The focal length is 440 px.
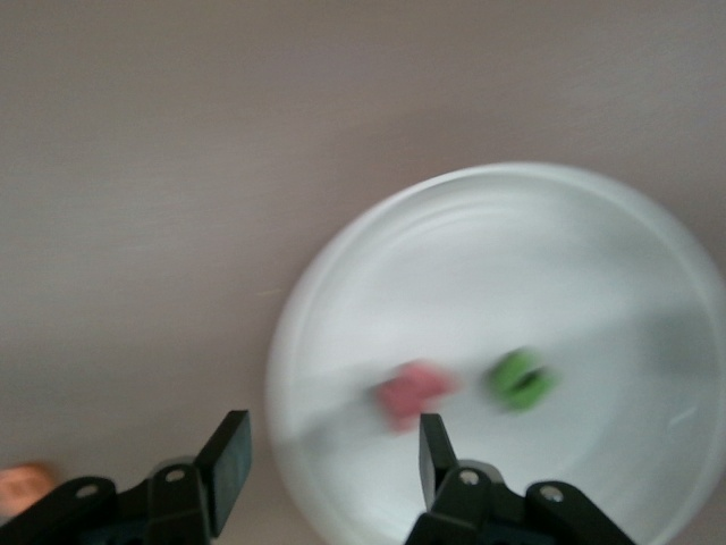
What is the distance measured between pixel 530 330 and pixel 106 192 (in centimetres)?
21.6

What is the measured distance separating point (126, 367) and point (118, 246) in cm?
6.1

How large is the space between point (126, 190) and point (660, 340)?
263mm

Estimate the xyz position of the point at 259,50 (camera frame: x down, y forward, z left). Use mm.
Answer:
(-105, 205, 50)

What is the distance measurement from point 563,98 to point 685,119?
5.7cm

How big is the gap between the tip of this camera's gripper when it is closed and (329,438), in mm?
47

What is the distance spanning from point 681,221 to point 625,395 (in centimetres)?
8.6

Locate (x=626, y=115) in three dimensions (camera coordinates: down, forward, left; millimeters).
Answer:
(-74, 202, -121)

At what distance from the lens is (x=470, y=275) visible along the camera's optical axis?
0.205m

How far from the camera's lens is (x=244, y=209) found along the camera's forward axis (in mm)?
212

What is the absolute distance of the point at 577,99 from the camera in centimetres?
20.2

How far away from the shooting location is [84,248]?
0.713 ft

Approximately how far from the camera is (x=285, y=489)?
22.6cm

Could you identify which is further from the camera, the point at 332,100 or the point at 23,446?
the point at 23,446

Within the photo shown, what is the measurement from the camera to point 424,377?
0.691ft

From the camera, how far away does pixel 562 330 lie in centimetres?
20.6

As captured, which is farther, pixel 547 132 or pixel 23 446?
pixel 23 446

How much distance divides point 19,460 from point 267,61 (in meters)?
0.242

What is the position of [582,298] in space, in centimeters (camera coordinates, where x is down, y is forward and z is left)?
(1.1, 20.4, -10.1)

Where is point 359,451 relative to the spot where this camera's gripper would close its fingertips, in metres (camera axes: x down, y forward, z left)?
(0.026, 0.048, -0.008)

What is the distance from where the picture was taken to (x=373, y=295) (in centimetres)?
20.5

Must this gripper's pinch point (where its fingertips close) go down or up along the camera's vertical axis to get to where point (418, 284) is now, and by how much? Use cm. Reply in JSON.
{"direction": "up", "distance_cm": 5.5}

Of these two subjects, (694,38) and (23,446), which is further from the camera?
(23,446)

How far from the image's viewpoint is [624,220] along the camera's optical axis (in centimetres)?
18.9

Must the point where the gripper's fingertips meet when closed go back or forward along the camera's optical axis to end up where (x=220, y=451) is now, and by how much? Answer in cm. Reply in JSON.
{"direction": "back", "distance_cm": 3.7}
